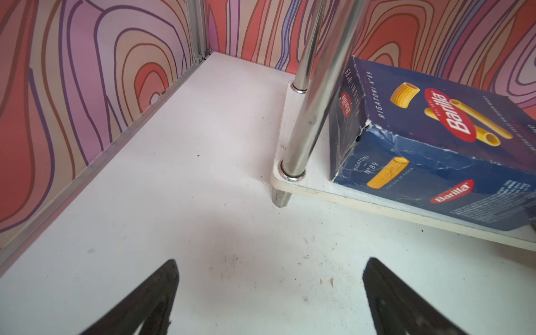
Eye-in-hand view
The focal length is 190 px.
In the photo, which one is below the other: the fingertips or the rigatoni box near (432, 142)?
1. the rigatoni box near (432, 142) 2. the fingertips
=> 2. the fingertips
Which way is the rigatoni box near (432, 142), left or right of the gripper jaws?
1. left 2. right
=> 2. right
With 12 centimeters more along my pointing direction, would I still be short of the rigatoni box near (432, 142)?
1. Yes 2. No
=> 2. No
